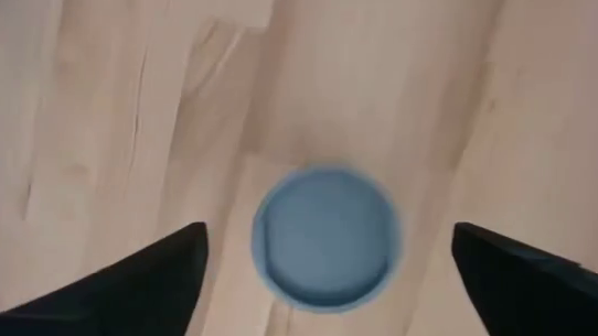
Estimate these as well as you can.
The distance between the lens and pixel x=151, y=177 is 245 millimeters.
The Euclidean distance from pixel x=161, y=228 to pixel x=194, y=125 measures 76 millimeters.
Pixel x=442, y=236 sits 233 millimeters from the camera.
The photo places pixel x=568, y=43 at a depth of 217 millimeters.
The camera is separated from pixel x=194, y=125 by 239 millimeters.
